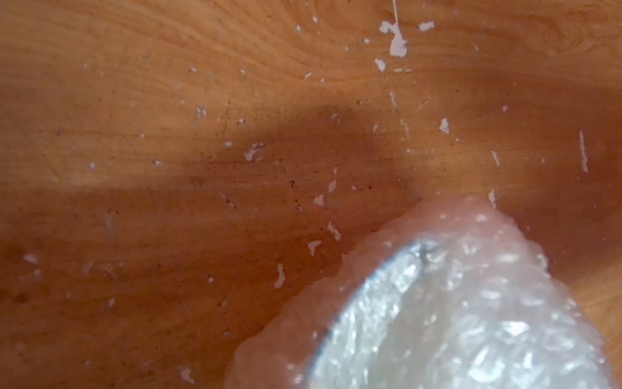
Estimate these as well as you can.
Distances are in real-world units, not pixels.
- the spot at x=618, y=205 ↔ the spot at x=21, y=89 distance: 37.4 cm.
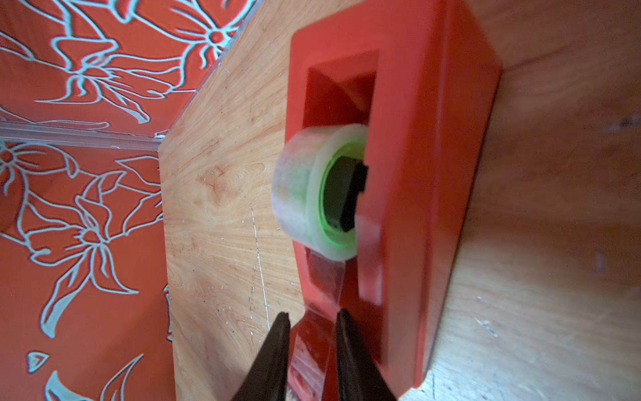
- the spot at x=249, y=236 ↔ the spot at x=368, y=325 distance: 22.5 cm.
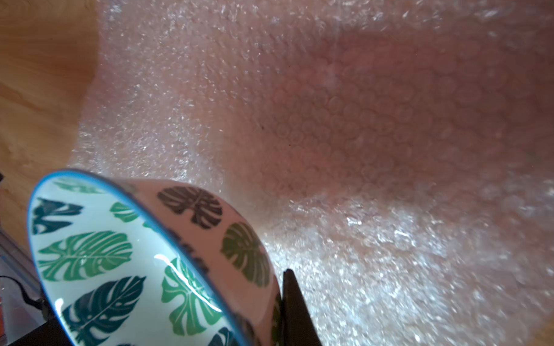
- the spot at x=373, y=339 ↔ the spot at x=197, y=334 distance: 12.0 cm.
